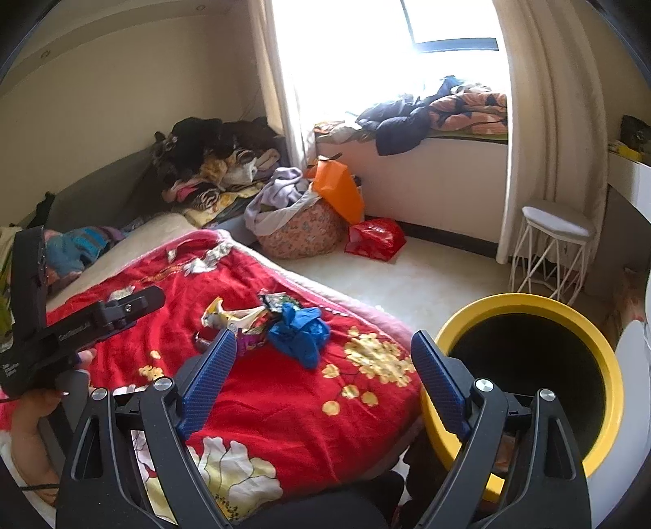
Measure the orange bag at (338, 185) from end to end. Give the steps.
Actual size ≈ 40.9 cm
Edges: (316, 165), (364, 210)
Apparent size = sqrt((364 - 316)^2 + (210 - 165)^2) = 66 px
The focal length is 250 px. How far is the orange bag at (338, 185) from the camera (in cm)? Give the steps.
Depth = focal length * actual size / apparent size = 250 * 40.9 / 66 = 154.9 cm
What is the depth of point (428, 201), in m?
1.349
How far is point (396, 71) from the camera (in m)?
1.294
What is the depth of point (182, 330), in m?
0.338
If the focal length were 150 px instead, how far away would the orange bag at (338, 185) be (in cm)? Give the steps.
Depth = focal length * actual size / apparent size = 150 * 40.9 / 66 = 93.0 cm
